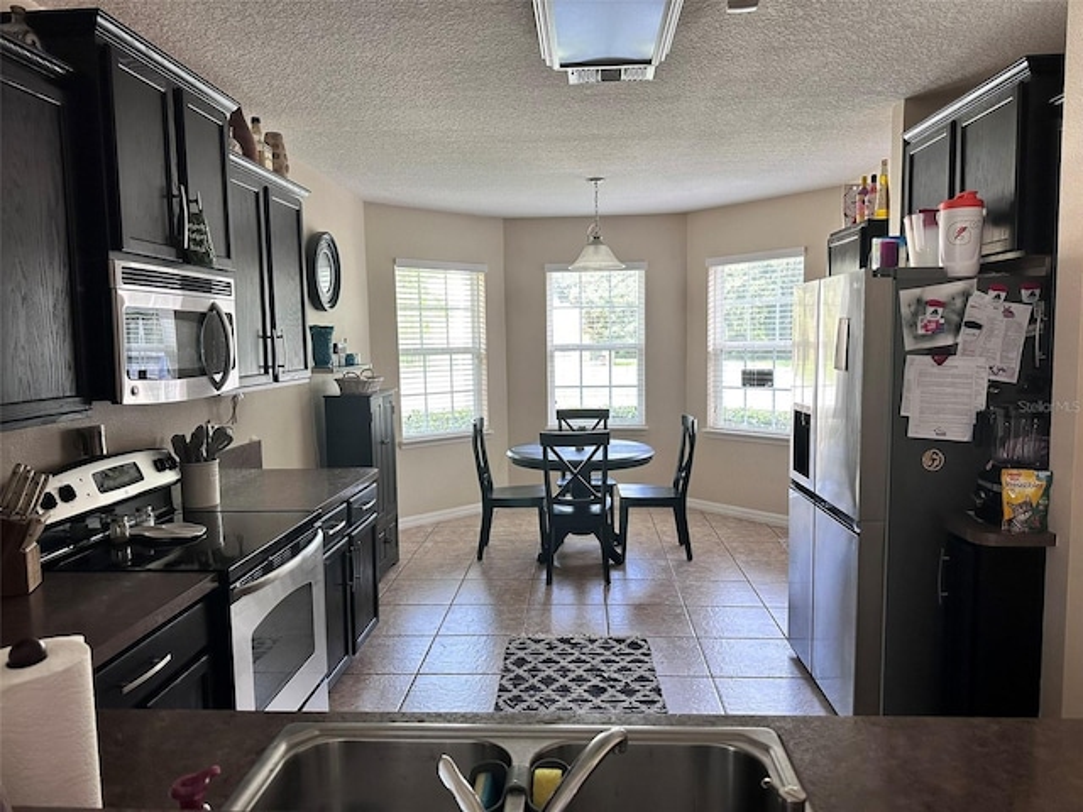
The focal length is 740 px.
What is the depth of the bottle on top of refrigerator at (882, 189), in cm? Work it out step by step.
Endpoints: (884, 158), (880, 219)
Real span ≈ 29.0 cm
Span in pixels = √((884 - 880)² + (219 - 158)²) = 61 px
Depth = focal length × real span / span in pixels = 740 × 29.0 / 61 = 351.8 cm
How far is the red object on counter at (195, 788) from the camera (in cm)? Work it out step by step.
Endpoints: (218, 765), (179, 808)
Real span ≈ 6.6 cm
Span in pixels = √((218 - 179)² + (808 - 765)²) = 58 px
Depth = focal length × real span / span in pixels = 740 × 6.6 / 58 = 84.2 cm
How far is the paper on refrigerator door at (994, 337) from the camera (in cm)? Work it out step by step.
Endpoints: (1006, 300), (989, 380)
Real span ≈ 26.2 cm
Span in pixels = √((1006 - 989)² + (380 - 300)²) = 82 px
Depth = focal length × real span / span in pixels = 740 × 26.2 / 82 = 236.4 cm
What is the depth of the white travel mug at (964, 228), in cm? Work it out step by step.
Endpoints: (962, 192), (962, 277)
Real span ≈ 27.8 cm
Span in pixels = 277 - 192 = 85 px
Depth = focal length × real span / span in pixels = 740 × 27.8 / 85 = 242.0 cm
